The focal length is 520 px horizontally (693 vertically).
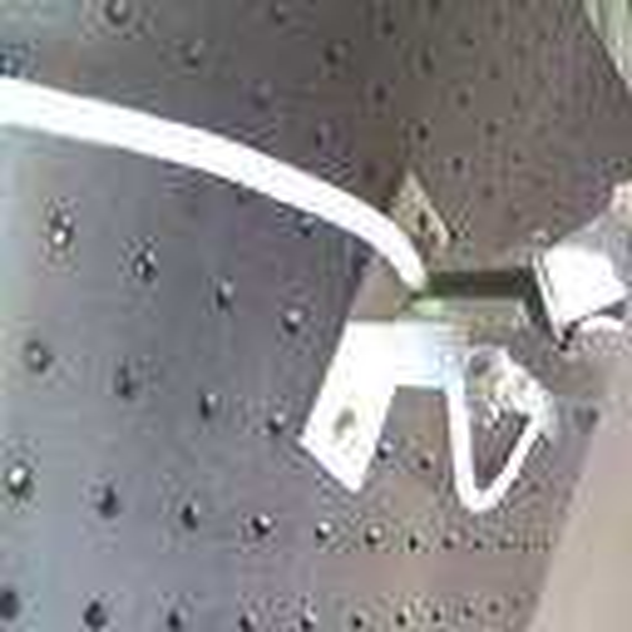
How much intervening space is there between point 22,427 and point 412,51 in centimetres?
18.4

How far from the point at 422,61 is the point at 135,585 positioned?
19.0 centimetres

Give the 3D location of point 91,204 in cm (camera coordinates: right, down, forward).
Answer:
(-6.0, -2.2, 13.1)

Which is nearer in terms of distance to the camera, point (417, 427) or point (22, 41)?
point (22, 41)

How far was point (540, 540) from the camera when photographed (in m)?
0.277

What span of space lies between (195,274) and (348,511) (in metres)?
0.087

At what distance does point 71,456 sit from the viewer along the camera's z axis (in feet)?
0.416

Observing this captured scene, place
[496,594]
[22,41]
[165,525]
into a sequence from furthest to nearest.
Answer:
[496,594], [165,525], [22,41]

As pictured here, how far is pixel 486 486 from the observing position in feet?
0.789

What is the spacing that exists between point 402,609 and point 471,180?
0.149 metres

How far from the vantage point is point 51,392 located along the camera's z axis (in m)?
0.124

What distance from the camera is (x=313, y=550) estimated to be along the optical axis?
0.575ft

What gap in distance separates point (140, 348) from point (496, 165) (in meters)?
0.190

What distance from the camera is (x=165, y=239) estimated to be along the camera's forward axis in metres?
0.144

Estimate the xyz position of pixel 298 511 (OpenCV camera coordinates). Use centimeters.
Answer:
(-0.4, 5.0, 17.2)

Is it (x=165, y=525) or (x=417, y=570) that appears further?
(x=417, y=570)

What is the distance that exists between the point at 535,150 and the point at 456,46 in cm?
7.9

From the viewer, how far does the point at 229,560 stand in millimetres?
155

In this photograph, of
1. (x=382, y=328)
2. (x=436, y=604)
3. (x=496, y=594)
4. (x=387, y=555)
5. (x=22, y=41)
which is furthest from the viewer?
(x=496, y=594)

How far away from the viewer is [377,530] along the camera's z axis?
7.66 inches

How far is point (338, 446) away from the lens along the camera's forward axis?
17.8 cm

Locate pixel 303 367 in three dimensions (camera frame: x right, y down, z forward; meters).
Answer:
(-0.003, 0.013, 0.174)
